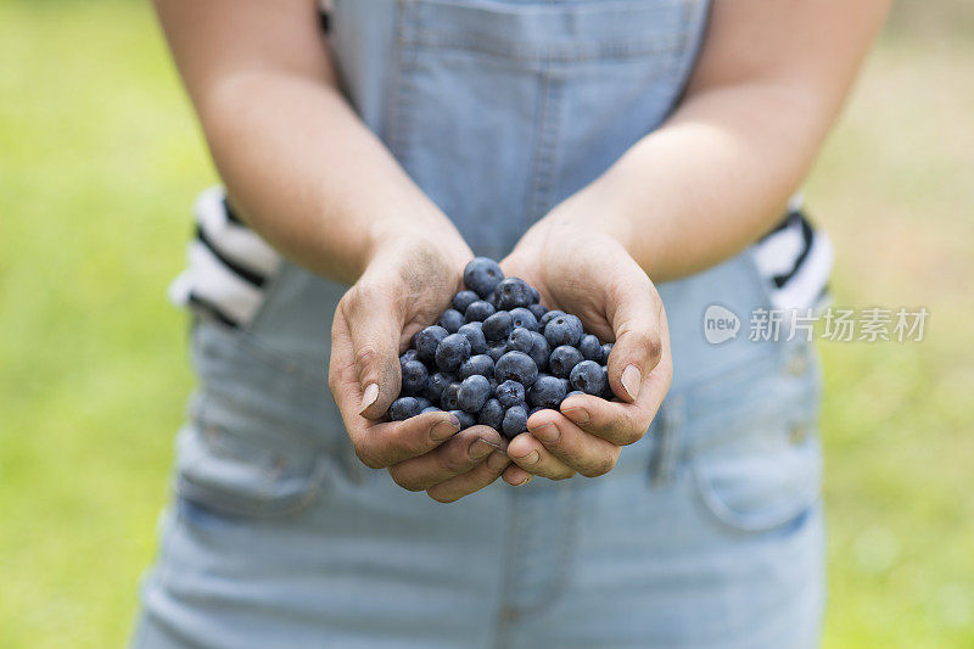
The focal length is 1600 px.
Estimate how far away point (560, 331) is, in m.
0.851
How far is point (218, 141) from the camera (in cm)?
92.8
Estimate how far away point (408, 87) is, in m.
0.934
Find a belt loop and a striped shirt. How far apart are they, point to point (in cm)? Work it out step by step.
Belt loop: pixel (667, 441), depth ≈ 94.1 cm
Striped shirt: pixel (252, 264), depth ≈ 96.8 cm
Gap across the image ≈ 27.0 cm
Depth gap = 96.8 − 94.1 = 2.7 cm
Straight-line distance = √(gap across the image² + depth gap²) = √(27.0² + 2.7²) = 27.1 cm
